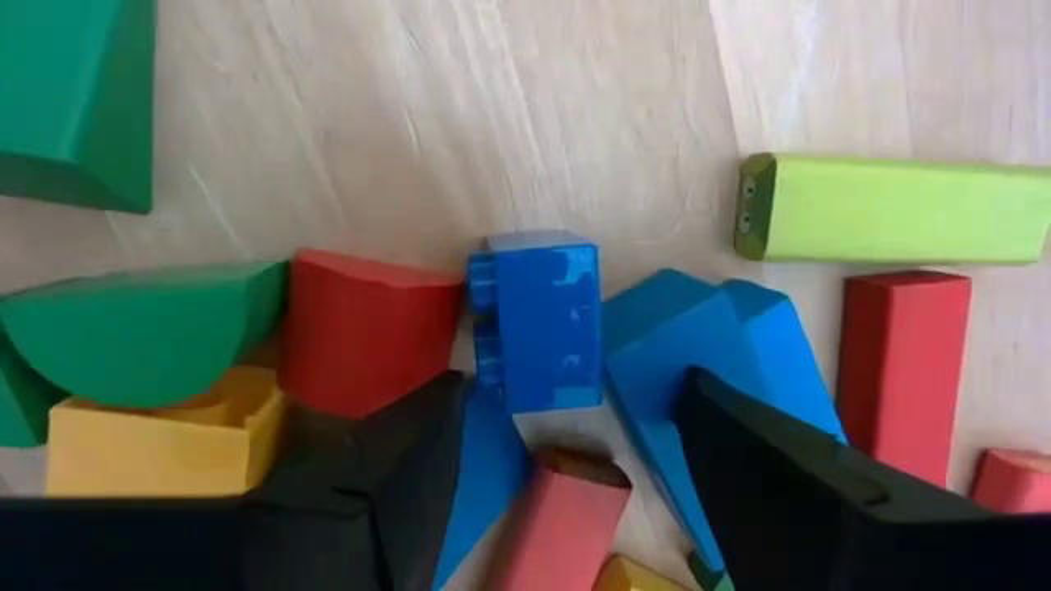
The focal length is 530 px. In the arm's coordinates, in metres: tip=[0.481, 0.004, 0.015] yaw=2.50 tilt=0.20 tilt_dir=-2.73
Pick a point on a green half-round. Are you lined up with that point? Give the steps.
Green half-round: at (142, 329)
Going straight down, the gripper lands at: (578, 388)
Gap right in the image ≈ -0.072 m
Gap up in the image ≈ 0.019 m
Image right, in the arm's axes = (cos(yaw), sin(yaw)) = (cos(2.50), sin(2.50)) = (-0.801, 0.598)
Image up, in the arm's axes = (-sin(yaw), cos(yaw)) = (-0.598, -0.801)
Move = gap right × image right + gap up × image up = -0.072 × (-0.801, 0.598) + 0.019 × (-0.598, -0.801) = (0.046, -0.058) m
Target = tip + move = (0.481, 0.004) + (0.046, -0.058) = (0.527, -0.054) m
Length of the move = √(0.046² + (-0.058)²) = 0.074 m
Lined up (within 0.02 m)? 0.074 ≥ 0.02, so no
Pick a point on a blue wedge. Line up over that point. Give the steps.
Blue wedge: at (706, 355)
Going straight down, the gripper lands at: (578, 388)
Gap right in the image ≈ 0.025 m
Gap up in the image ≈ 0.009 m
Image right, in the arm's axes = (cos(yaw), sin(yaw)) = (cos(2.50), sin(2.50)) = (-0.801, 0.598)
Image up, in the arm's axes = (-sin(yaw), cos(yaw)) = (-0.598, -0.801)
Move = gap right × image right + gap up × image up = 0.025 × (-0.801, 0.598) + 0.009 × (-0.598, -0.801) = (-0.025, 0.008) m
Target = tip + move = (0.481, 0.004) + (-0.025, 0.008) = (0.456, 0.012) m
Length of the move = √((-0.025)² + 0.008²) = 0.026 m
Lined up to begin with (within 0.02 m)? 0.026 ≥ 0.02, so no
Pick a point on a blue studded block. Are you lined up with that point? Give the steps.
Blue studded block: at (537, 320)
Going straight down, the gripper lands at: (578, 388)
Gap right in the image ≈ -0.010 m
Gap up in the image ≈ 0.018 m
Image right, in the arm's axes = (cos(yaw), sin(yaw)) = (cos(2.50), sin(2.50)) = (-0.801, 0.598)
Image up, in the arm's axes = (-sin(yaw), cos(yaw)) = (-0.598, -0.801)
Move = gap right × image right + gap up × image up = -0.010 × (-0.801, 0.598) + 0.018 × (-0.598, -0.801) = (-0.003, -0.020) m
Target = tip + move = (0.481, 0.004) + (-0.003, -0.020) = (0.478, -0.016) m
Length of the move = √((-0.003)² + (-0.020)²) = 0.02022 m
Lined up (within 0.02 m)? 0.02022 ≥ 0.02, so no
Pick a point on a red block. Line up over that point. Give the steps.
Red block: at (365, 334)
Going straight down, the gripper lands at: (578, 388)
Gap right in the image ≈ -0.039 m
Gap up in the image ≈ 0.014 m
Image right, in the arm's axes = (cos(yaw), sin(yaw)) = (cos(2.50), sin(2.50)) = (-0.801, 0.598)
Image up, in the arm's axes = (-sin(yaw), cos(yaw)) = (-0.598, -0.801)
Move = gap right × image right + gap up × image up = -0.039 × (-0.801, 0.598) + 0.014 × (-0.598, -0.801) = (0.023, -0.035) m
Target = tip + move = (0.481, 0.004) + (0.023, -0.035) = (0.504, -0.031) m
Length of the move = √(0.023² + (-0.035)²) = 0.042 m
Lined up to begin with (within 0.02 m)? 0.042 ≥ 0.02, so no
